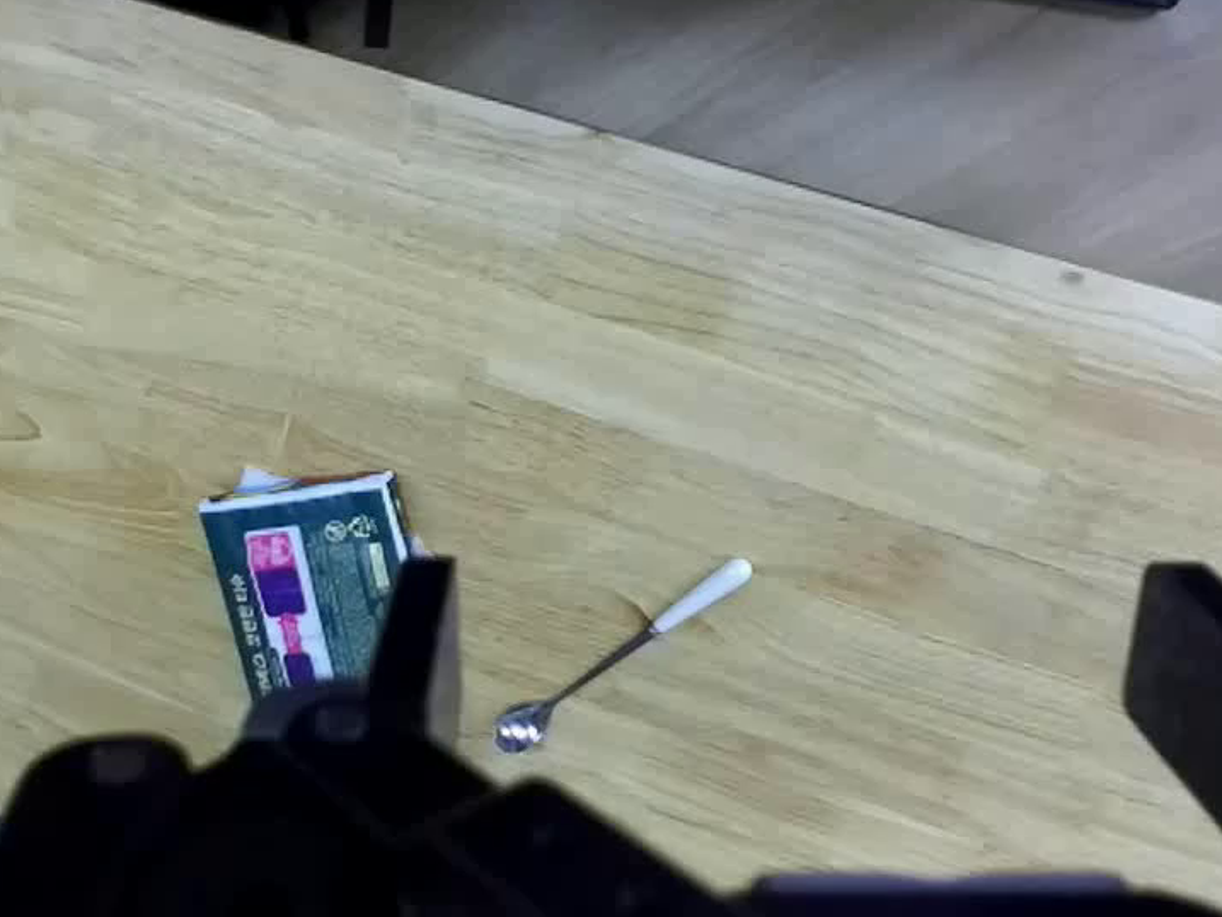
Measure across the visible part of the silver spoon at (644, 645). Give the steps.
Physical span ≈ 17.4 cm
Endpoints: (495, 745), (753, 573)
Span in pixels = sqrt((753 - 495)^2 + (745 - 573)^2) = 310 px
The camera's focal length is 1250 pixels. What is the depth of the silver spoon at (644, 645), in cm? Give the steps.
Depth = focal length * physical span / span in pixels = 1250 * 17.4 / 310 = 70.2 cm
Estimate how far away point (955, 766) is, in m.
0.640
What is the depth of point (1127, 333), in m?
0.569
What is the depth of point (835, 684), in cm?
64.6
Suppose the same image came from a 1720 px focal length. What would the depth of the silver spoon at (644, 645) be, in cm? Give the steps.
Depth = focal length * physical span / span in pixels = 1720 * 17.4 / 310 = 96.5 cm
